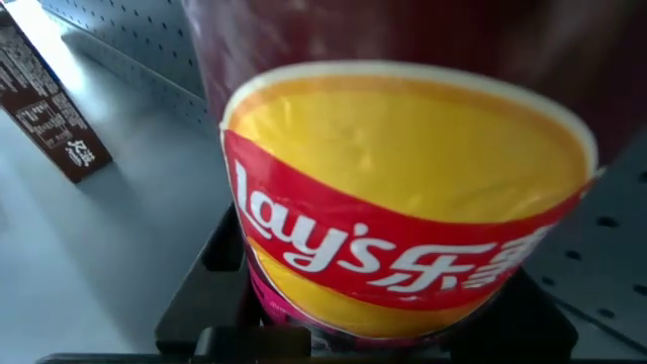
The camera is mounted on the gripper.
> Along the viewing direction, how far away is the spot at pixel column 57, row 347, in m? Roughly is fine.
0.23 meters
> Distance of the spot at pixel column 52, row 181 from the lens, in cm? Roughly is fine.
35 centimeters
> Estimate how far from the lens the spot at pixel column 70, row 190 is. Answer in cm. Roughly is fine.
34 centimeters
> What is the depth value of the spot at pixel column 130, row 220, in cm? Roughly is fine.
31 centimeters
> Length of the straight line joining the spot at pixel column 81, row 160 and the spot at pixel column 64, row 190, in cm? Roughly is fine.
4 centimeters
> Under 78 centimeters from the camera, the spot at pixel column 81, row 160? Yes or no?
yes
